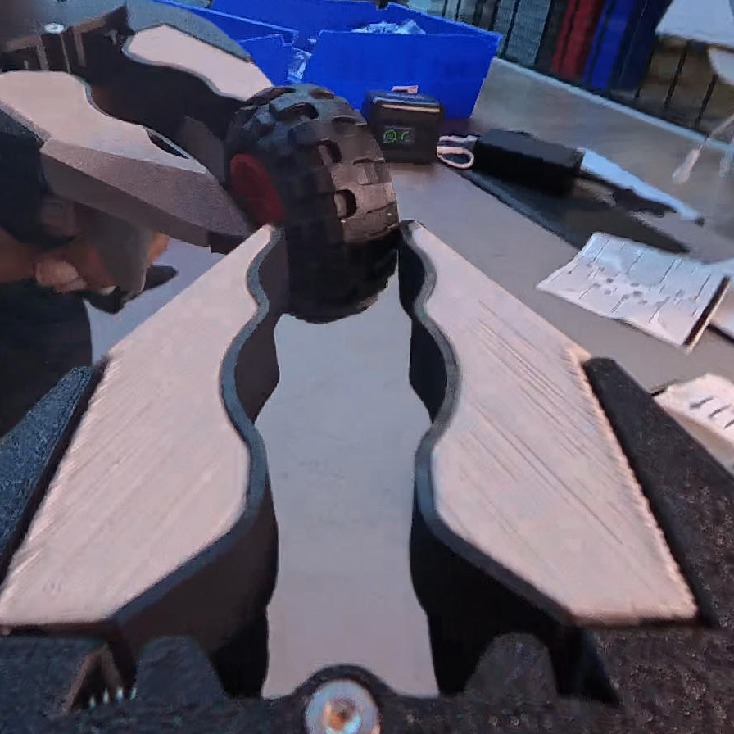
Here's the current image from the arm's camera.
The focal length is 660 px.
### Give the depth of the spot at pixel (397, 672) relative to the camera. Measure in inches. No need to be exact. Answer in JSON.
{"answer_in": 9}

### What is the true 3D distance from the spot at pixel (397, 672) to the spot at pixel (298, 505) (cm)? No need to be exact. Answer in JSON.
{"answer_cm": 7}

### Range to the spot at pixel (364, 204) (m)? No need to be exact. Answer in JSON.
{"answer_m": 0.13}

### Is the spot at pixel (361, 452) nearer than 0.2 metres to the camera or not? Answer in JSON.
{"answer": false}

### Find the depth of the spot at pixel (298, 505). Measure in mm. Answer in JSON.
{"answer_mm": 272}

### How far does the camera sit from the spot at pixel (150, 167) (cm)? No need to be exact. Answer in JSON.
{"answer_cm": 16}

